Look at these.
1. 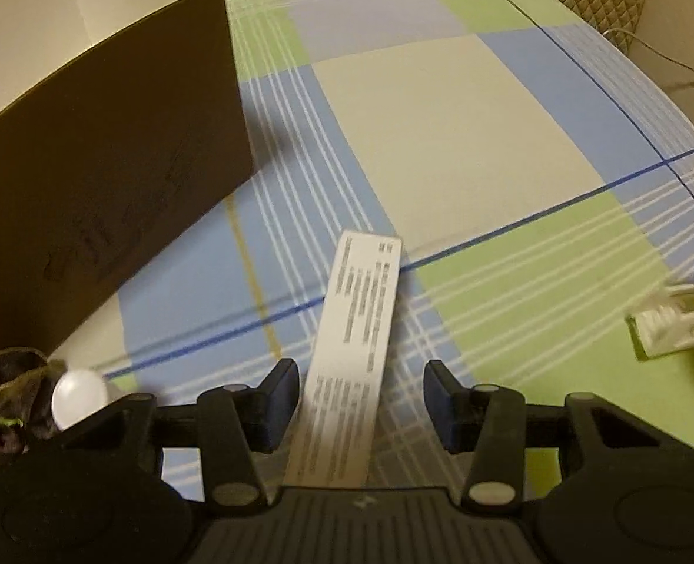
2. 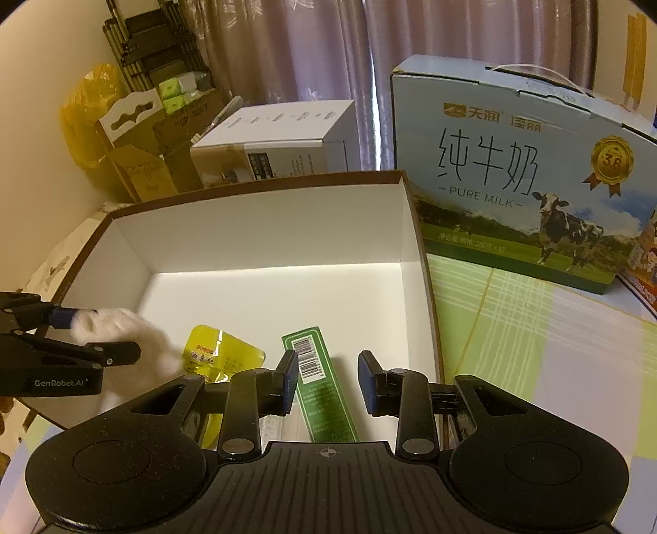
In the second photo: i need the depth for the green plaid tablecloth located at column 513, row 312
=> I'd estimate 252 millimetres.
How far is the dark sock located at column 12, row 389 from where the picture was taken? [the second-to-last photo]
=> Close to 128 millimetres.
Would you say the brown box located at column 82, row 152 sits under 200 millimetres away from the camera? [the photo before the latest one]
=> Yes
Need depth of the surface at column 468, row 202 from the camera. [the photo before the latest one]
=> Approximately 218 millimetres.
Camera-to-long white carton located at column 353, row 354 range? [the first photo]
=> Depth: 171 millimetres.
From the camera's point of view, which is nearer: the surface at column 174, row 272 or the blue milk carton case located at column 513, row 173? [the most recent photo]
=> It looks like the blue milk carton case located at column 513, row 173 is nearer.
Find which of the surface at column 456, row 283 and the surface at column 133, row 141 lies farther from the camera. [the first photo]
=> The surface at column 456, row 283 is further away.
